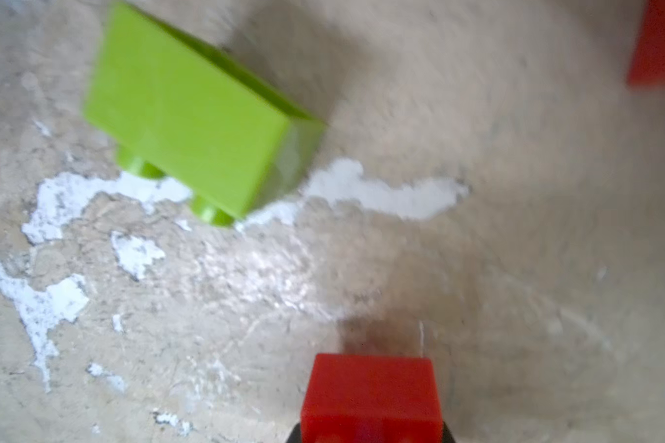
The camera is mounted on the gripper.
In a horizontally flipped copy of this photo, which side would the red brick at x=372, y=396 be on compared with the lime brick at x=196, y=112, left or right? left
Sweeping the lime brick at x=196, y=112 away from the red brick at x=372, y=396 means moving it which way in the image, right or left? left
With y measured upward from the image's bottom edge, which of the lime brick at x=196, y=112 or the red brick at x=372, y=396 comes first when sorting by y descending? the lime brick
